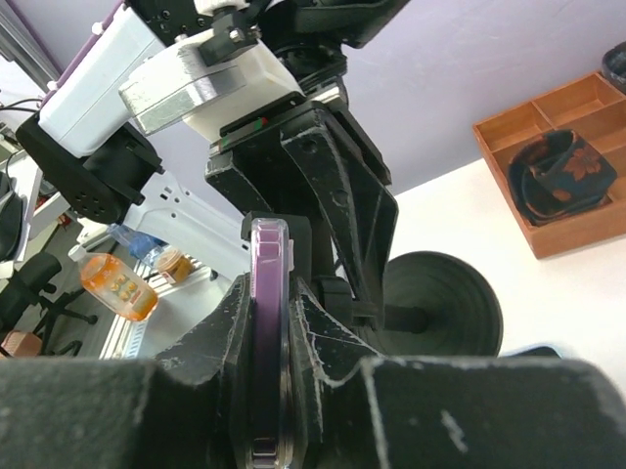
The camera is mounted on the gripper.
1. distance camera the phone at 266,256
about 11.8 centimeters
2. Looking at this photo, what's the depth of the surface at 441,186?
about 71.0 centimeters
3. Measure how far the phone at 266,256 and the surface at 281,27 are from each other.
about 19.0 centimeters
4. From the camera, how far is the surface at 281,27?
about 25.5 centimeters
5. Give me the range from the camera to the surface at 130,348.
about 82.8 centimeters
6. am i right that the surface at 197,364 is further from camera than the surface at 555,52
no
7. Along the viewing direction, how far away is the surface at 43,263?
about 255.2 centimeters
8. the camera and the surface at 37,295 more than 600 centimeters apart?
no
